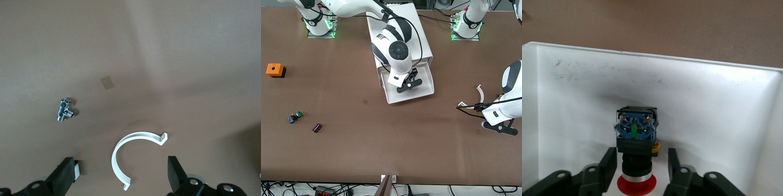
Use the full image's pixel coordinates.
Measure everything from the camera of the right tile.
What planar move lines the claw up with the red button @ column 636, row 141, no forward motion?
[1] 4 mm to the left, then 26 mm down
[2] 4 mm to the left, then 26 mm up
2
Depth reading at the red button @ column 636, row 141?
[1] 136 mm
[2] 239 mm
1
